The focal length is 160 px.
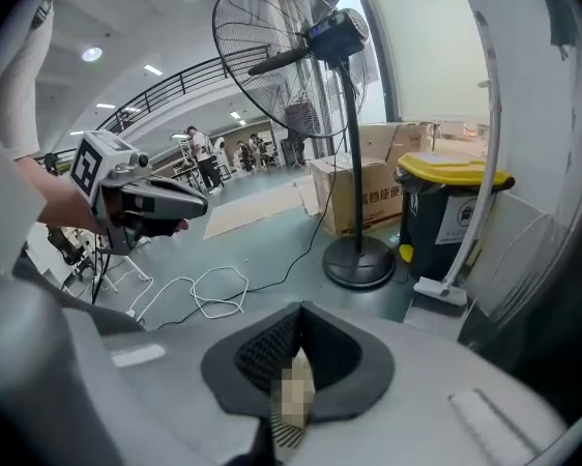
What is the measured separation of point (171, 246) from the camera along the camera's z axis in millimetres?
1536

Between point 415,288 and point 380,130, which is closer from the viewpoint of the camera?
point 415,288

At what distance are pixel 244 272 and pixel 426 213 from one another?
3.304 feet

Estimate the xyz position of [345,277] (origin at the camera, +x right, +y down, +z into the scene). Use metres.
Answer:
(0.265, 0.219, 0.728)

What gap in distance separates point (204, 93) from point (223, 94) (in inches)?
21.85

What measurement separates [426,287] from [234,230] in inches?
59.89

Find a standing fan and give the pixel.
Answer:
(337,29)

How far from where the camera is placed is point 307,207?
5.051 feet

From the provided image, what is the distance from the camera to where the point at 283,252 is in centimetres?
106.8

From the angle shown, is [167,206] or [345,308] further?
[345,308]

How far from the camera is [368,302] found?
2.044ft

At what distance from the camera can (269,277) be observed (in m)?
0.904

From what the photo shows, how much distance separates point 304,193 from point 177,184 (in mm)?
1782

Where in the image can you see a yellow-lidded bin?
(452, 209)

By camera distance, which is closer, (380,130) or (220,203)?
(380,130)

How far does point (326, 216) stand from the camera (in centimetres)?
112.0

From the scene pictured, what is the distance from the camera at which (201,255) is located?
1.266 m

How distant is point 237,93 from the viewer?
332.5 centimetres

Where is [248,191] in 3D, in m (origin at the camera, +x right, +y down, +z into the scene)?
(-0.772, -0.743, 2.688)
